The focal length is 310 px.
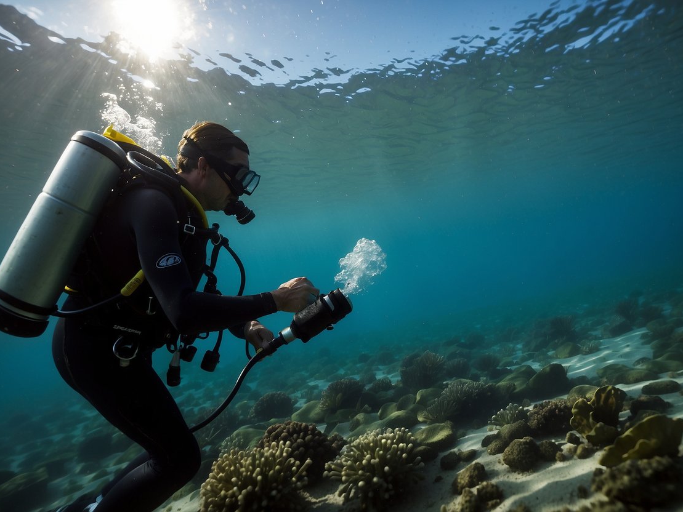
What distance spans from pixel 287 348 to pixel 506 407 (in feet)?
92.0

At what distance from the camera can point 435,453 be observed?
393cm

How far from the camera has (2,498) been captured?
849 cm

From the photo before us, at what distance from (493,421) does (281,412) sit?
22.7 ft

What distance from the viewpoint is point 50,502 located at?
8381 mm

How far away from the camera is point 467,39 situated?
13.1 m

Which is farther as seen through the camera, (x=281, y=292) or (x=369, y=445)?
(x=369, y=445)

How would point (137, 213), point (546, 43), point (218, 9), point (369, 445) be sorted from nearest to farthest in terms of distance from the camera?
point (137, 213)
point (369, 445)
point (218, 9)
point (546, 43)

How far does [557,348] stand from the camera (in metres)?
10.7

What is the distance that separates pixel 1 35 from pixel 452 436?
16664mm

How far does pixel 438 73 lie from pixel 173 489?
17.8m

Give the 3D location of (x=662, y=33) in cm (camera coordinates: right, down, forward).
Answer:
(1492, -1034, 1390)

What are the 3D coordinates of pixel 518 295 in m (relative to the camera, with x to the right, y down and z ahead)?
(24.50, 5.40, 41.84)

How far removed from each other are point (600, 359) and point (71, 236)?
36.3ft

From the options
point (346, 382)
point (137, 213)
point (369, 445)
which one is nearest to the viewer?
point (137, 213)

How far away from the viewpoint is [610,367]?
6468 millimetres

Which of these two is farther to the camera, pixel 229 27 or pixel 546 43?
pixel 546 43

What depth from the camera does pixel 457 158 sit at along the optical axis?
2869 cm

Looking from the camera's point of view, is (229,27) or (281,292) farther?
(229,27)

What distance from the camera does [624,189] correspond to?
65750 mm

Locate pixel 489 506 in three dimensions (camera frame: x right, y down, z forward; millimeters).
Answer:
(1301, 2189, 2652)

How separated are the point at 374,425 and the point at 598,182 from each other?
67084 mm

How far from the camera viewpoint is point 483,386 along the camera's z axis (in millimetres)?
5871
